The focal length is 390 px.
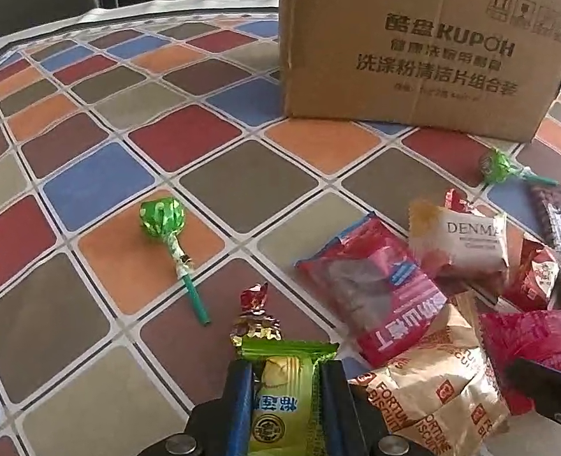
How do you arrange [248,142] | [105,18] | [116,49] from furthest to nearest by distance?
[105,18]
[116,49]
[248,142]

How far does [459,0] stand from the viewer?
21.4cm

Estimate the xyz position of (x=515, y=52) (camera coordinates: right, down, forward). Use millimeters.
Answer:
(174, -138, 237)

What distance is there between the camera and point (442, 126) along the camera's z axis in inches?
11.74

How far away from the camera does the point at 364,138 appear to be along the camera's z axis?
0.285 meters

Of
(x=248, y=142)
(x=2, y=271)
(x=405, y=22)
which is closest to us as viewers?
(x=2, y=271)

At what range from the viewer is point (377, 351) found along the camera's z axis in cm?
15.7

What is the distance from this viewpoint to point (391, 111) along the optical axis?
0.953 ft

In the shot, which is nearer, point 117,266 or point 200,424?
point 200,424

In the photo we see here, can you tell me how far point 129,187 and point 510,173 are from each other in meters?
0.266

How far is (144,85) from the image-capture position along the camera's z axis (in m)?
0.348

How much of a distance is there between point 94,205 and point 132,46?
303 mm

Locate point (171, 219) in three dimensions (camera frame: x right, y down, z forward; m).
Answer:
(-0.056, -0.005, 0.199)

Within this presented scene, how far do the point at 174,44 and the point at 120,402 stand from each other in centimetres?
41.5

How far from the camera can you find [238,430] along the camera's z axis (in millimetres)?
81

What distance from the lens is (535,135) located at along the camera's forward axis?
320 millimetres

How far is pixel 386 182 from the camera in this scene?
0.825 feet

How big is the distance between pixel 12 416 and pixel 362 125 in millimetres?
300

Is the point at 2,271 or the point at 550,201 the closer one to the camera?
the point at 2,271

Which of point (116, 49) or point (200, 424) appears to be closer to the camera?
point (200, 424)

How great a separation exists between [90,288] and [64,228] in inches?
2.17

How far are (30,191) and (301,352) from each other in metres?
0.238

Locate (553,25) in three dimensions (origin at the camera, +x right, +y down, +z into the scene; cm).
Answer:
(20.1, -16.0, 21.3)
